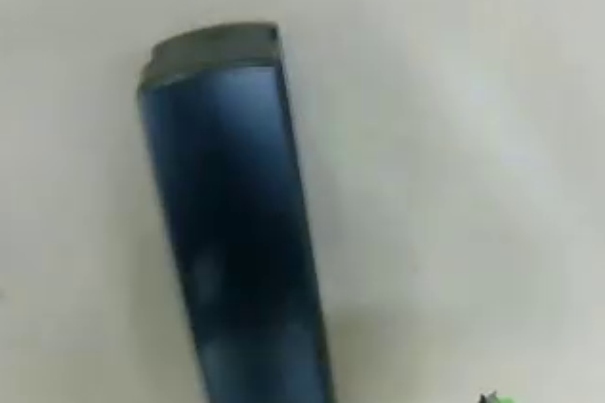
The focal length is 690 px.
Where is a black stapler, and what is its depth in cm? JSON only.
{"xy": [241, 266], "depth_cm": 13.6}
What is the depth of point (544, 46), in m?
0.174
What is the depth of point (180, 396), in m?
0.198
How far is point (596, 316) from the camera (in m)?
0.188
